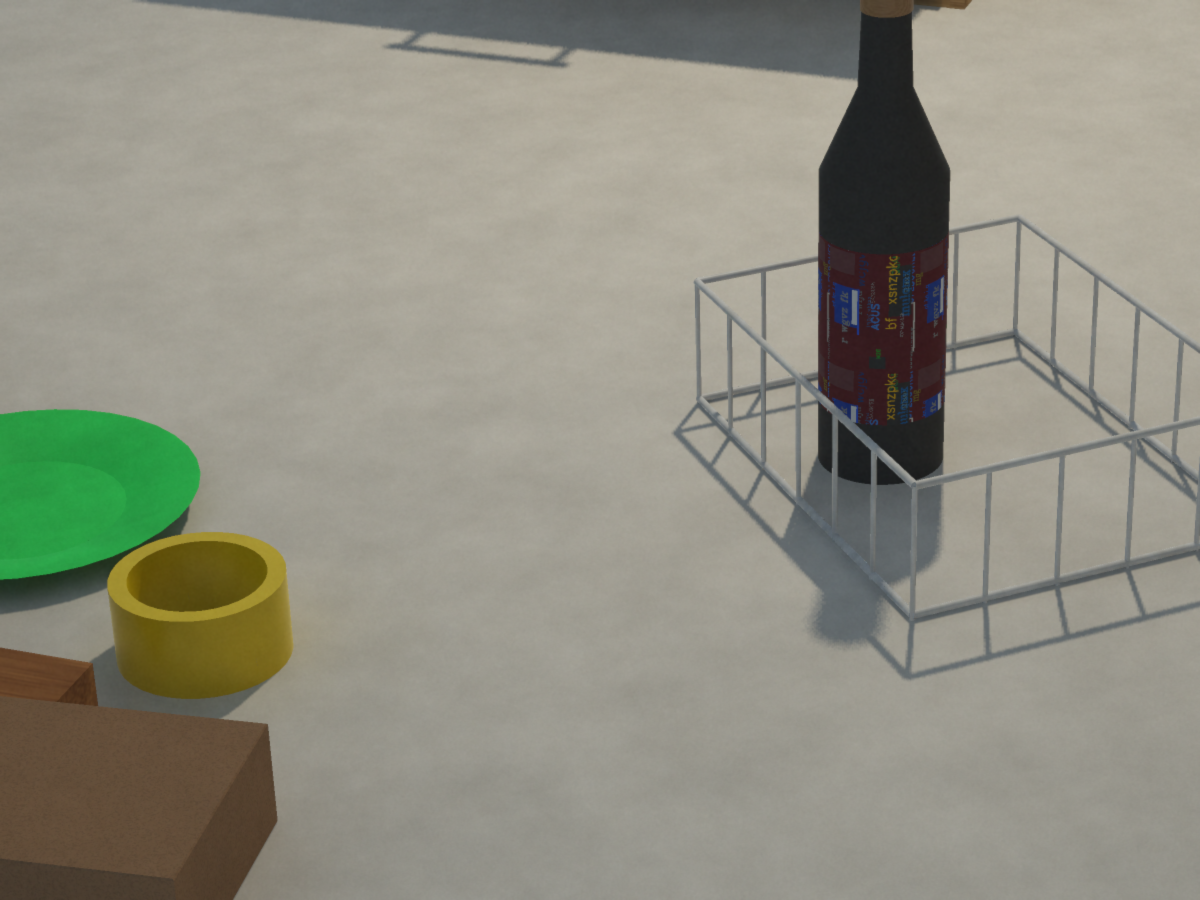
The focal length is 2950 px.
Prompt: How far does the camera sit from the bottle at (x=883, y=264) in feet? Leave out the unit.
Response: 5.6

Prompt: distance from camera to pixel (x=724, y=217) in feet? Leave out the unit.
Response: 7.0

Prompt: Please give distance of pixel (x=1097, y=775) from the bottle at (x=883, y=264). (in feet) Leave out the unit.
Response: 1.2

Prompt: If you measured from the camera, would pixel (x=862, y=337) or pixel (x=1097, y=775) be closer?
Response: pixel (x=1097, y=775)

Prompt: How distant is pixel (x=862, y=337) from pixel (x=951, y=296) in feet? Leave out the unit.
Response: 0.9

